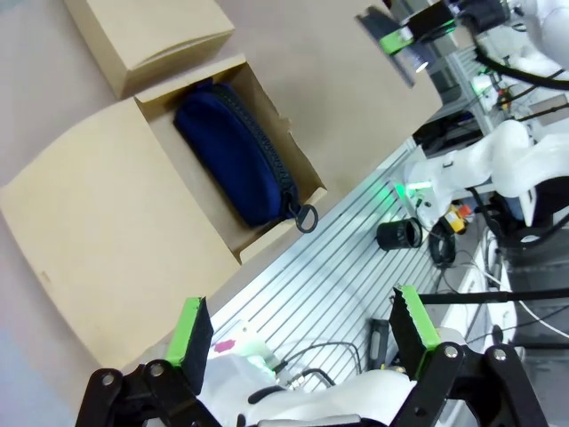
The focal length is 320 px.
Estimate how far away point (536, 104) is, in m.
2.040
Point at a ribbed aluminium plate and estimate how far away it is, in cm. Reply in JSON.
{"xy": [318, 294], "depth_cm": 72.8}
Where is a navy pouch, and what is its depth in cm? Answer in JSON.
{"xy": [214, 122], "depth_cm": 42.0}
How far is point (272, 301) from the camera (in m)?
0.661
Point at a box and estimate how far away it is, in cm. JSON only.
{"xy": [125, 229], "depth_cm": 31.6}
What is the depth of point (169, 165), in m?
0.351
